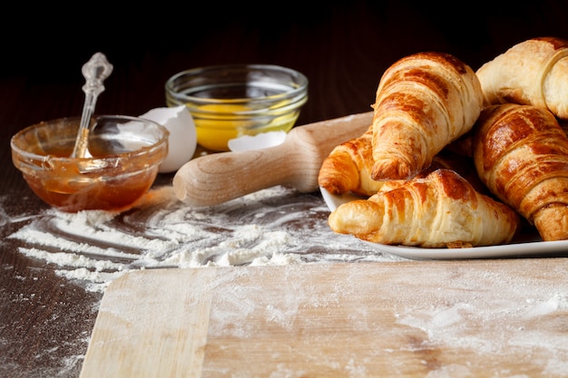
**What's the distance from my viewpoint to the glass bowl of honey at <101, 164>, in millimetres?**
899

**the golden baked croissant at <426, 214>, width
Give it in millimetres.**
45

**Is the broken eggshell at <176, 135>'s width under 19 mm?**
No.

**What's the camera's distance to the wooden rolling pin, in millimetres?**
930

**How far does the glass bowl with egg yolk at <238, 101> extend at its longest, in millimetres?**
114

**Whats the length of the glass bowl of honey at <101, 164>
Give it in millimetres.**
109

